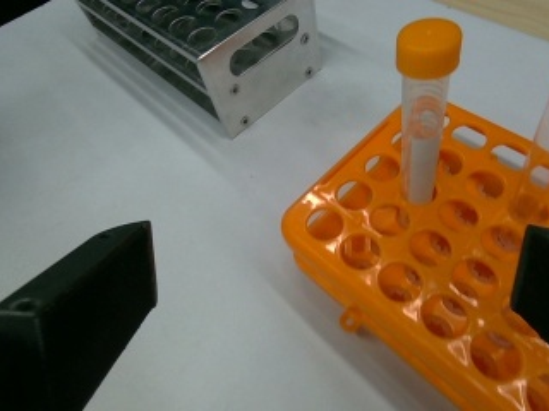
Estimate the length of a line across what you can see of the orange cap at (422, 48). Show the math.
Actual span ≈ 2.0 cm
Opposite edges: (397, 48), (460, 48)
Apparent span = 460 − 397 = 63 px
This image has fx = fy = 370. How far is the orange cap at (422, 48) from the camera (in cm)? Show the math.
Depth = focal length × actual span ÷ apparent span = 370 × 2.0 ÷ 63 = 11.7 cm
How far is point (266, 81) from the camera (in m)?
0.280
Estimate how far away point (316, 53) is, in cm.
30.2
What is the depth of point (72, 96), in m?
0.350
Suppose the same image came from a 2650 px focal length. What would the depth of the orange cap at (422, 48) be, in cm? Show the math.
Depth = focal length × actual span ÷ apparent span = 2650 × 2.0 ÷ 63 = 84.1 cm
